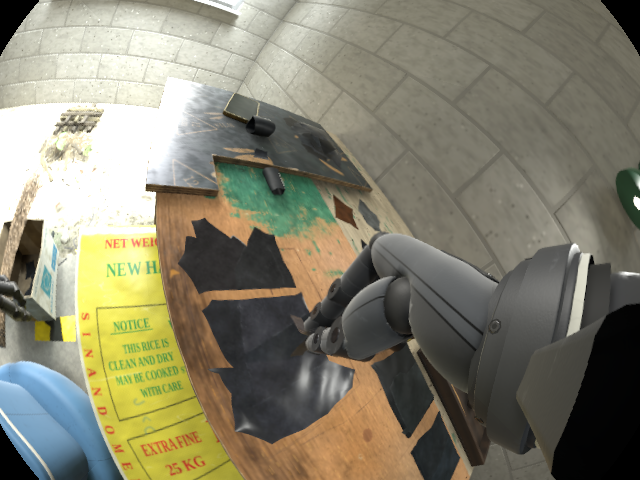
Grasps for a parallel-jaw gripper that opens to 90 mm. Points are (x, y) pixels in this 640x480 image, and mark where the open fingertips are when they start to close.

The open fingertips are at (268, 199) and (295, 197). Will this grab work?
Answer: No

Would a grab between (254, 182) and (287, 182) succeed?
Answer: Yes

